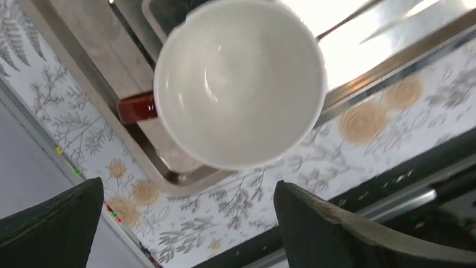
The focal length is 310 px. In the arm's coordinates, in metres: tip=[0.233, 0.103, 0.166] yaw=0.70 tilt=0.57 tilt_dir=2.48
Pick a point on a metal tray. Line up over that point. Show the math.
Metal tray: pixel (387, 20)
Spot straight below the gripper: (205, 140)
Offset right in the image ~ 0.141 m
Offset up in the image ~ 0.088 m
Image right, in the arm's axes = (cos(yaw), sin(yaw)) = (cos(0.70), sin(0.70)) = (0.765, 0.644)
Image up, in the arm's axes = (-sin(yaw), cos(yaw)) = (-0.644, 0.765)
Move = offset right * image right + offset up * image up = 0.141 * (0.765, 0.644) + 0.088 * (-0.644, 0.765) = (0.051, 0.158) m
Goal = tip + move = (0.233, 0.103) + (0.051, 0.158) = (0.284, 0.261) m
Distance to move = sqrt(0.051**2 + 0.158**2) = 0.166 m
Lined up before the move (within 0.02 m)? 0.166 >= 0.02, so no
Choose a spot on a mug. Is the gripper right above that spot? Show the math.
Mug: pixel (235, 99)
Spot straight below the gripper: (205, 140)
Offset right in the image ~ 0.021 m
Offset up in the image ~ 0.024 m
Image right, in the arm's axes = (cos(yaw), sin(yaw)) = (cos(0.70), sin(0.70)) = (0.765, 0.644)
Image up, in the arm's axes = (-sin(yaw), cos(yaw)) = (-0.644, 0.765)
Move = offset right * image right + offset up * image up = 0.021 * (0.765, 0.644) + 0.024 * (-0.644, 0.765) = (0.001, 0.032) m
Goal = tip + move = (0.233, 0.103) + (0.001, 0.032) = (0.234, 0.135) m
Distance to move = sqrt(0.001**2 + 0.032**2) = 0.032 m
Lined up (within 0.02 m)? 0.032 >= 0.02, so no
